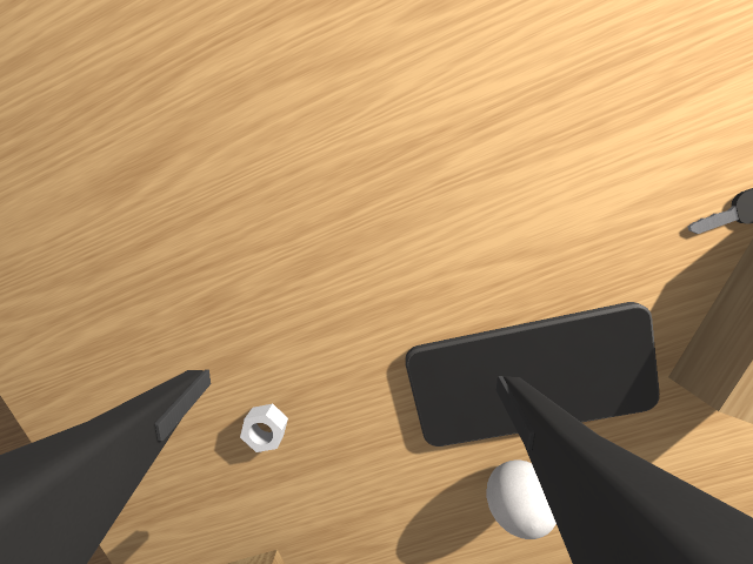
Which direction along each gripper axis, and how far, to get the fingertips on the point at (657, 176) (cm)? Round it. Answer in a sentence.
I'd say 16 cm to the right, 7 cm up and 11 cm forward.
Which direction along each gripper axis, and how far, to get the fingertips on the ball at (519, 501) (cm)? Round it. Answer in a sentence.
I'd say 9 cm to the right, 12 cm down and 6 cm forward.
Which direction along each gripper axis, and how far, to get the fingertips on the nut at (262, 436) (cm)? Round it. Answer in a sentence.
I'd say 7 cm to the left, 11 cm down and 10 cm forward.
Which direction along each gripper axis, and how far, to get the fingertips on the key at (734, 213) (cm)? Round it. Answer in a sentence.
I'd say 20 cm to the right, 5 cm up and 10 cm forward.
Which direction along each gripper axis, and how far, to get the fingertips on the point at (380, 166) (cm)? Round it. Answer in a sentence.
I'd say 1 cm to the right, 7 cm up and 11 cm forward.
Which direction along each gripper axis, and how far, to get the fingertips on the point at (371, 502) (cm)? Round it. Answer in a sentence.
I'd say 0 cm to the right, 16 cm down and 10 cm forward.
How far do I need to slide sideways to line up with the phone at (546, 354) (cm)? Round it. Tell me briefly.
Roughly 11 cm to the right.
